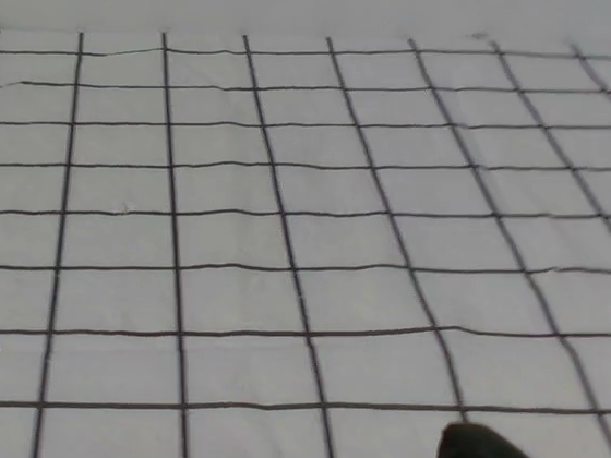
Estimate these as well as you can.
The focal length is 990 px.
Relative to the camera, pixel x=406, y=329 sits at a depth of 378 mm.
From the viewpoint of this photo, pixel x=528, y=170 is 489 mm away.
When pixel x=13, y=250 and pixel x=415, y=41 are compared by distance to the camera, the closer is pixel x=13, y=250.
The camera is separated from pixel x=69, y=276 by 381 mm.
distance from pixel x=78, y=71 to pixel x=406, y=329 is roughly 255 mm
